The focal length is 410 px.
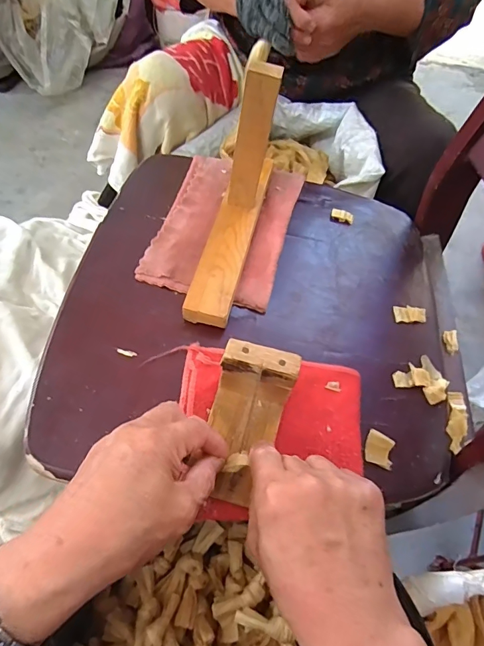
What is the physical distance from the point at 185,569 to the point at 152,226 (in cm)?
36.5

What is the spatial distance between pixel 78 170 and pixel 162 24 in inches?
34.00

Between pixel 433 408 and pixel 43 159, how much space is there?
1.238m

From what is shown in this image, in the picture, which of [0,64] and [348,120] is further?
[0,64]

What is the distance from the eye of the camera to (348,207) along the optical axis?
1.812ft

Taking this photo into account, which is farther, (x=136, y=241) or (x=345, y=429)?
(x=136, y=241)

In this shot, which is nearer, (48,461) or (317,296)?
(48,461)

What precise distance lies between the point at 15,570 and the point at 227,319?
27.5 cm

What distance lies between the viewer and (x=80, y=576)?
211 mm

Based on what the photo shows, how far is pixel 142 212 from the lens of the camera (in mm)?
510

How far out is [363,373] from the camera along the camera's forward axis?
1.361 ft

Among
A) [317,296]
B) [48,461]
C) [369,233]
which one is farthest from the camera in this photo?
[369,233]

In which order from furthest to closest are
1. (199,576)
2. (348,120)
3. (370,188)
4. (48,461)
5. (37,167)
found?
(37,167)
(348,120)
(370,188)
(199,576)
(48,461)

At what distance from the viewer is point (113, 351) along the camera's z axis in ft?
1.340

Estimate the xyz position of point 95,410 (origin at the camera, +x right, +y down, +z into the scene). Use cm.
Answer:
(-13.2, 7.9, 37.4)

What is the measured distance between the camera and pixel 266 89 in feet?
1.249

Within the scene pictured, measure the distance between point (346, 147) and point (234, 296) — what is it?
15.11 inches

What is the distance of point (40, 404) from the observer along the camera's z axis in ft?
1.222

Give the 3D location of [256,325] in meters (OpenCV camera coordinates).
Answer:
(0.016, 0.003, 0.436)

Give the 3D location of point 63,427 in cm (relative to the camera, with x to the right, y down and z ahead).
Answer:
(-15.7, 9.2, 36.4)

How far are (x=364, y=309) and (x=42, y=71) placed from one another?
1.439 m

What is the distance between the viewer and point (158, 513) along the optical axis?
0.783 feet

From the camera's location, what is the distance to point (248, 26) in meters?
0.561
